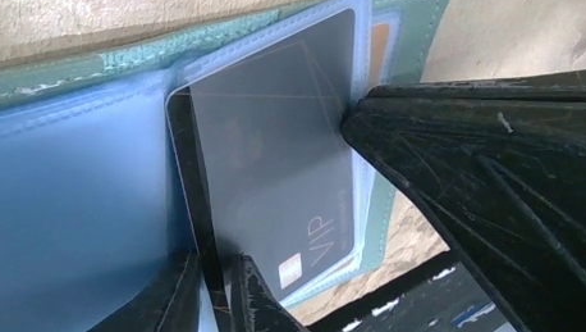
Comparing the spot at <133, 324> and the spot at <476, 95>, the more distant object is the spot at <476, 95>.
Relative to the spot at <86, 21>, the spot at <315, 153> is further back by 5.7 centimetres.
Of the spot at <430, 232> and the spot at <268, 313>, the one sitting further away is the spot at <430, 232>.
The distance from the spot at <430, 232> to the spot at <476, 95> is 13.4 centimetres.
